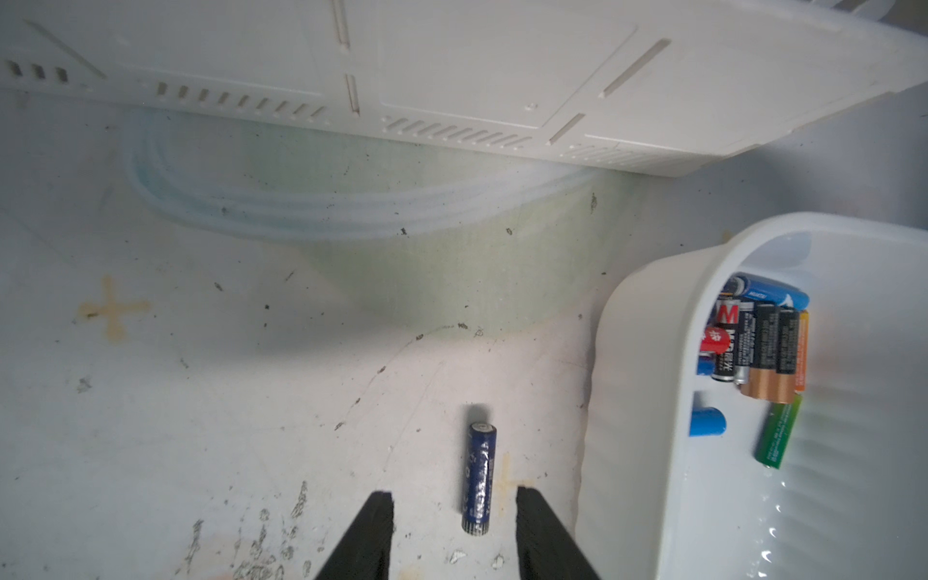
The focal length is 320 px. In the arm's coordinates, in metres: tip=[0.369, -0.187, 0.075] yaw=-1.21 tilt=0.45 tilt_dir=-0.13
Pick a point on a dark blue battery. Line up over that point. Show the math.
Dark blue battery: at (481, 433)
Going straight down, the gripper lands at: (426, 410)
Error right in the image: about 0.024 m
Error up in the image: about -0.008 m
Image right, in the arm's axes = (cos(yaw), sin(yaw)) = (cos(-1.21), sin(-1.21)) = (0.353, -0.936)
Image up, in the arm's axes = (-sin(yaw), cos(yaw)) = (0.936, 0.353)
Move = error right * image right + error up * image up = 0.024 * (0.353, -0.936) + (-0.008) * (0.936, 0.353) = (0.001, -0.025) m
Goal = tip + move = (0.369, -0.187) + (0.001, -0.025) = (0.370, -0.212) m
Length of the move = sqrt(0.001^2 + (-0.025)^2) = 0.025 m
Lined up already (within 0.02 m)? 0.025 >= 0.02, so no
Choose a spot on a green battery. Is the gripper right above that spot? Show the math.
Green battery: at (778, 427)
Going straight down, the gripper lands at: (426, 410)
Error right in the image: about 0.200 m
Error up in the image: about -0.022 m
Image right, in the arm's axes = (cos(yaw), sin(yaw)) = (cos(-1.21), sin(-1.21)) = (0.353, -0.936)
Image up, in the arm's axes = (-sin(yaw), cos(yaw)) = (0.936, 0.353)
Move = error right * image right + error up * image up = 0.200 * (0.353, -0.936) + (-0.022) * (0.936, 0.353) = (0.050, -0.195) m
Goal = tip + move = (0.369, -0.187) + (0.050, -0.195) = (0.419, -0.382) m
Length of the move = sqrt(0.050^2 + (-0.195)^2) = 0.201 m
Lined up (within 0.02 m)? 0.201 >= 0.02, so no
